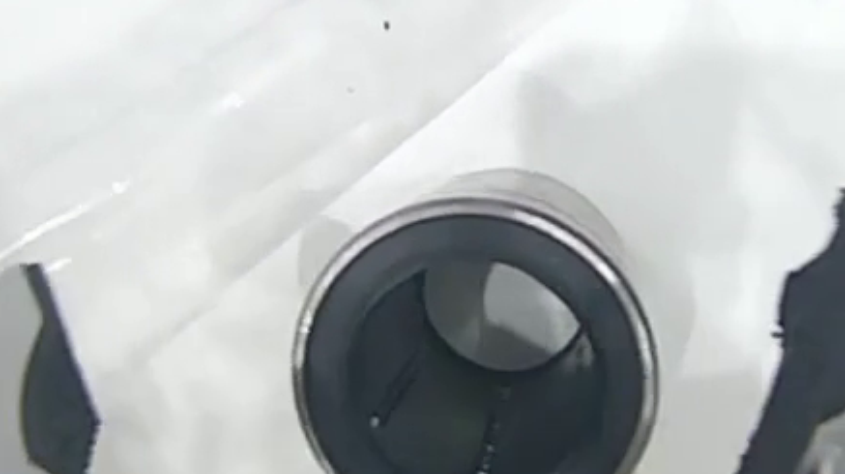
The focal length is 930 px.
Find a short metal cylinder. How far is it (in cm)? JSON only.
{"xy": [470, 445], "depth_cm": 14.8}
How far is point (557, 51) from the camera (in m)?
0.186
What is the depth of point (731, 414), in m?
0.190
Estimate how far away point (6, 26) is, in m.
0.206
